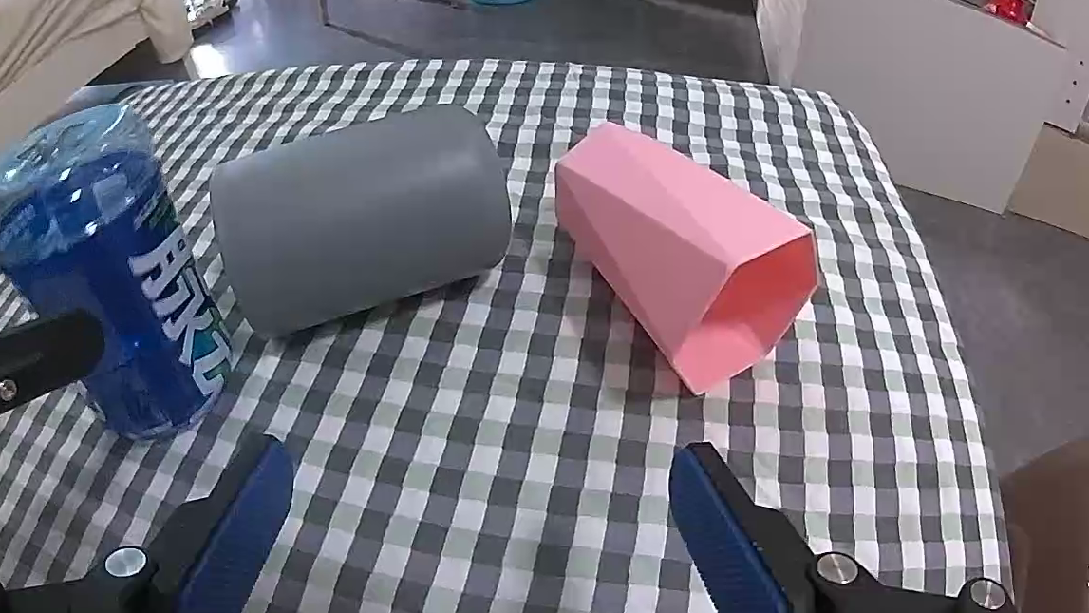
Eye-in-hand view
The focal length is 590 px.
- After the pink cup at (684, 251) and the blue cup at (103, 274) trade places, the blue cup at (103, 274) ends up on which side of where it started in the image, right or left?
- right
- To shift a zoomed-in viewing window from the blue cup at (103, 274) over to the grey cup at (362, 232), would the window move left or right?
- right
- Suppose the pink cup at (684, 251) and the grey cup at (362, 232) swapped spots. In the image, which side of the grey cup at (362, 232) would the pink cup at (684, 251) then be on: left or right?
- left
